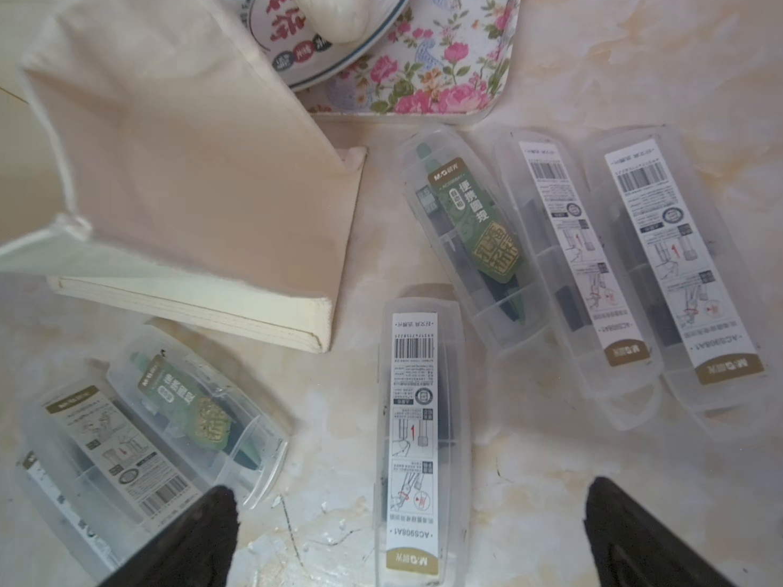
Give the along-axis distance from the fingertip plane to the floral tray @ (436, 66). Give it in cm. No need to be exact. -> 21cm.
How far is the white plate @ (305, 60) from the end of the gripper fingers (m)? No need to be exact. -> 0.28m.
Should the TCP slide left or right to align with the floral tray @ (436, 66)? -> Right.
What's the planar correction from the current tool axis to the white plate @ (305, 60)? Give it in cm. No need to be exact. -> 8cm to the left, 12cm up.
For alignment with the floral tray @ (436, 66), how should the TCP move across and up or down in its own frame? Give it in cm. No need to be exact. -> 1cm to the right, 11cm up.
